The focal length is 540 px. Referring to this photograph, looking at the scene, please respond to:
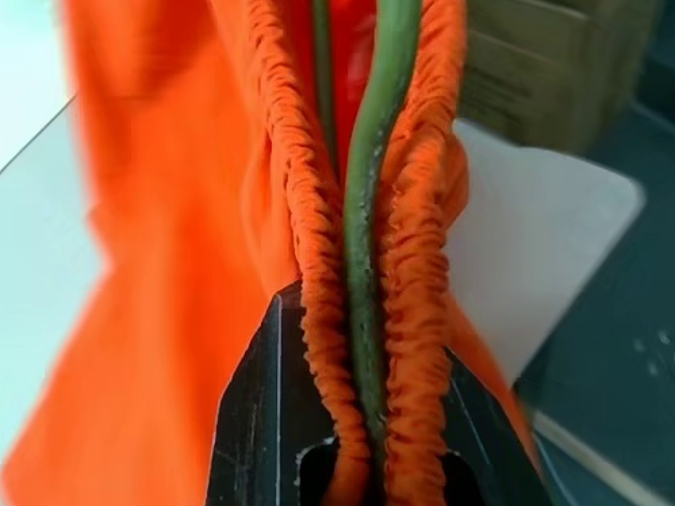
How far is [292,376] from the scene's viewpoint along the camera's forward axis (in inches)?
2.51

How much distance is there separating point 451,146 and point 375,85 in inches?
0.52

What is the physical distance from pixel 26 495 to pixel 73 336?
7.7 centimetres

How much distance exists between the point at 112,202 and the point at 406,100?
20.1 cm

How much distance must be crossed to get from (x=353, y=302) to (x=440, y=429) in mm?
18

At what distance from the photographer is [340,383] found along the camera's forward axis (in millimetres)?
64

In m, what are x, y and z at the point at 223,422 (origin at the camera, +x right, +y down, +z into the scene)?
(-0.014, 0.021, 0.063)

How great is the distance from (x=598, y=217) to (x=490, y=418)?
260 millimetres

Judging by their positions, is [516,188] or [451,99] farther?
[516,188]

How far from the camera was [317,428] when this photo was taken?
60 millimetres

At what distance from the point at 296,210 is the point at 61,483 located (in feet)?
0.72

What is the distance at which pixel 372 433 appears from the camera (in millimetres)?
64

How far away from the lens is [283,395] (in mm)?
62

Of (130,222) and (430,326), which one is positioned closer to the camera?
(430,326)

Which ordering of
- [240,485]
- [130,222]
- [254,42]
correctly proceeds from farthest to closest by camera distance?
[130,222] > [254,42] > [240,485]

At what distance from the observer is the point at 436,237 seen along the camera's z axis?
0.07 meters

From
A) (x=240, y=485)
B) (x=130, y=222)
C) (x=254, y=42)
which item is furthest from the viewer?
(x=130, y=222)

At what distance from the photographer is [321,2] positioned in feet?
0.32

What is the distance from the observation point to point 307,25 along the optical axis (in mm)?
97

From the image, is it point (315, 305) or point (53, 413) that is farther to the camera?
point (53, 413)

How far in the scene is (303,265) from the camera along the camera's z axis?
70 millimetres

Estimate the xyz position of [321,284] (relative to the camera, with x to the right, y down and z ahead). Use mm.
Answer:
(-2, 4, 68)

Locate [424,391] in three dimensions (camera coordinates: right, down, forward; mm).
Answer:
(10, 17, 64)
